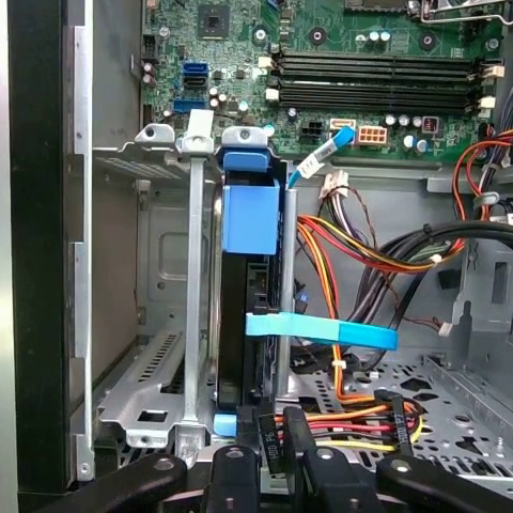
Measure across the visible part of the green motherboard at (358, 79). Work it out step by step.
Real size ≈ 23.4 cm
Endpoints: (145, 73), (494, 83)
Size in pixels = √((494 − 145)² + (83 − 73)²) = 349 px
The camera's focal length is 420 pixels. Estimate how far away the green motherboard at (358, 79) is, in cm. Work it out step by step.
Depth = focal length × real size ÷ size in pixels = 420 × 23.4 ÷ 349 = 28.2 cm
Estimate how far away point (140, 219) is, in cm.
31.9
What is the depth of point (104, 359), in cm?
23.3
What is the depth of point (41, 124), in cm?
14.6
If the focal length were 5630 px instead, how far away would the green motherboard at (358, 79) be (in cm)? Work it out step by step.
Depth = focal length × real size ÷ size in pixels = 5630 × 23.4 ÷ 349 = 377.5 cm
